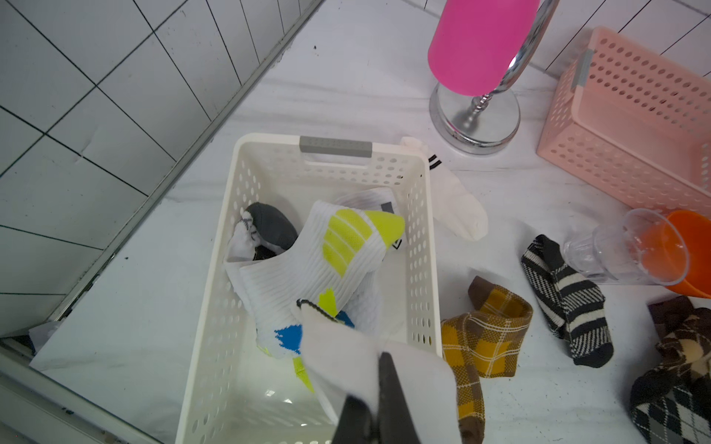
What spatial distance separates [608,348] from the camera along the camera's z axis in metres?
0.305

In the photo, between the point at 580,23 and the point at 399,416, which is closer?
the point at 399,416

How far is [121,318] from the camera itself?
0.873 feet

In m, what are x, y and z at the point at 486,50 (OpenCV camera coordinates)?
(0.105, -0.142, 0.219)

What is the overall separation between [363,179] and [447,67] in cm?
14.5

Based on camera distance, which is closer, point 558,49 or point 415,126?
point 415,126

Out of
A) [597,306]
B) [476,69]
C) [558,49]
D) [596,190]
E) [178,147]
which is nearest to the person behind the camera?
[476,69]

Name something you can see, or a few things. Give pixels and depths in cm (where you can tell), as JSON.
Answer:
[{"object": "white sock", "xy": [346, 357]}, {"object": "white basket", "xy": [417, 269], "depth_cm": 27.5}, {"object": "grey-toed sock", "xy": [269, 226], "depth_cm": 26.9}]

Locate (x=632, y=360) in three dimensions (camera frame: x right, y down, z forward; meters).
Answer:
(0.351, 0.172, 0.329)

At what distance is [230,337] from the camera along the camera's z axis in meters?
0.247

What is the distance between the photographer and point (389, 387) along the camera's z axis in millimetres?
74

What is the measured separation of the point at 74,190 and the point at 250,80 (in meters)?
0.257

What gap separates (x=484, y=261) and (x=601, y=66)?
1.309ft

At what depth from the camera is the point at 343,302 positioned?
0.236 metres

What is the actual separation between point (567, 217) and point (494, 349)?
247mm

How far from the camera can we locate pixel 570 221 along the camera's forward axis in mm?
376

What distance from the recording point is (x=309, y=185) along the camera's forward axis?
32.7 cm

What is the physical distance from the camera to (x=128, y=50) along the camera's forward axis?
0.890 ft
